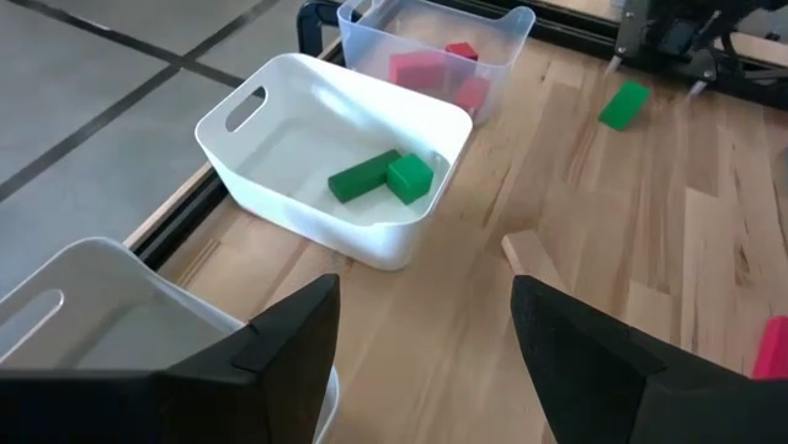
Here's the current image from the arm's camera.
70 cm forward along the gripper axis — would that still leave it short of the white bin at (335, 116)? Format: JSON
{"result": false}
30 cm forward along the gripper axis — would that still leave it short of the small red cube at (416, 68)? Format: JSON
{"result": true}
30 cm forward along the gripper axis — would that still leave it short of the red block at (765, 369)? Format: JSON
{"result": false}
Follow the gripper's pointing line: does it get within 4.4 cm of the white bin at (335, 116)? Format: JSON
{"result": false}
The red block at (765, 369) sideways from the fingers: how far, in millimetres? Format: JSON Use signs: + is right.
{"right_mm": 266}
